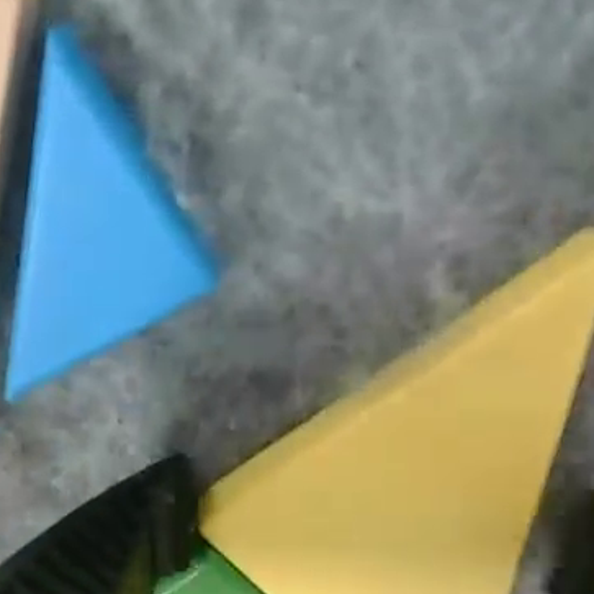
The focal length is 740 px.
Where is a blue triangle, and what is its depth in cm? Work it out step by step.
Pixel: (85, 236)
Endpoints: (27, 212), (192, 231)
Size in the image = sqrt((192 - 27)**2 + (231 - 212)**2) = 166 px
True size ~ 2.0 cm
Depth = focal length * true size / size in the image = 740 * 2.0 / 166 = 8.9 cm
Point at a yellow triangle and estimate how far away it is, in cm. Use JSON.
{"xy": [421, 490], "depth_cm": 10.7}
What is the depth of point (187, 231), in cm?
9.0
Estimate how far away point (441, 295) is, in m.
0.101
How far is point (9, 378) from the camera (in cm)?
9.9
